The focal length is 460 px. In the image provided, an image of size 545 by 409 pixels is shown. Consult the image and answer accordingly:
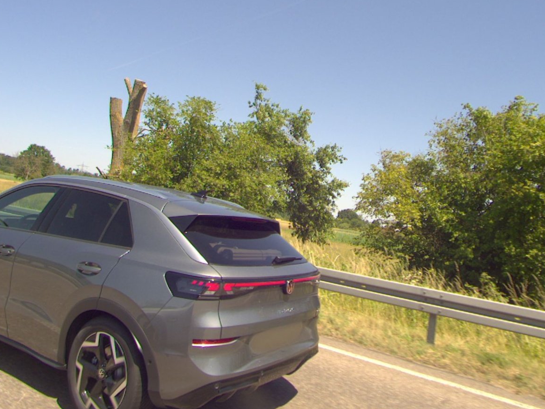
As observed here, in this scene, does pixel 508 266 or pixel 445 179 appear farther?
pixel 445 179

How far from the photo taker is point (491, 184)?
1454 centimetres

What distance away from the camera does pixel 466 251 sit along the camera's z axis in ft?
40.9

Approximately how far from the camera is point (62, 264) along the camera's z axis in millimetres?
3156

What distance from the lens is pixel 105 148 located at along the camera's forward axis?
15506 mm

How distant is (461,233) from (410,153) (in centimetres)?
734

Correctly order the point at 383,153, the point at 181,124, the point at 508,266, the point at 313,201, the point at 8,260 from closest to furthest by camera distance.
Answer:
the point at 8,260, the point at 508,266, the point at 181,124, the point at 383,153, the point at 313,201

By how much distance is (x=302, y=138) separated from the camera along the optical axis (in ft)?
83.0

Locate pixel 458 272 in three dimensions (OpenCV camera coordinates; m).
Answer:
(5.72, 2.01, 14.01)

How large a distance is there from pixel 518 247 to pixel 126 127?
14952mm

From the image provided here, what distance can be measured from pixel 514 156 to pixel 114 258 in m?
12.5

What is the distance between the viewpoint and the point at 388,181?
52.4 feet

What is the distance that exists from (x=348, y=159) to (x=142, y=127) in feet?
37.5

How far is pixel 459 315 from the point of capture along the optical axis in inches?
226

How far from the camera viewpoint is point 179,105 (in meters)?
16.4

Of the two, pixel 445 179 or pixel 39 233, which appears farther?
pixel 445 179

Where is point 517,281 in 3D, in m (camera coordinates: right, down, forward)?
(7.68, 2.32, 14.25)

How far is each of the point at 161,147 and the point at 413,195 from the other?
896 centimetres

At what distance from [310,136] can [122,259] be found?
23.2 metres

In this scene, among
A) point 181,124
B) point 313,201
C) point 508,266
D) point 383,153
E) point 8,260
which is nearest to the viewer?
point 8,260

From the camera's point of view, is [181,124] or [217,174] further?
[181,124]

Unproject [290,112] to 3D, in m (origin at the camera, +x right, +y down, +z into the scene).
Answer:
(1.00, -4.74, 24.95)

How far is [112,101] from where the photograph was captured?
1908cm
